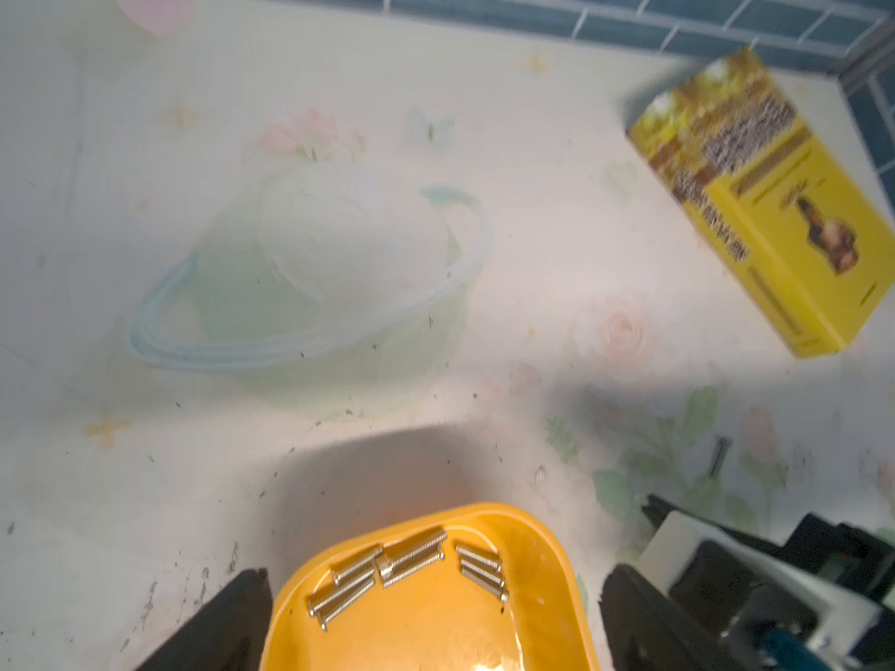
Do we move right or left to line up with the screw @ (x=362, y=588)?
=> left
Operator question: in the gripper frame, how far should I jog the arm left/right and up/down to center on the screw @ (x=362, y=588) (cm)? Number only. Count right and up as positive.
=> (-4.5, -13.8)
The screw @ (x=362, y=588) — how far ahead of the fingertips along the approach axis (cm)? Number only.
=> 8.7
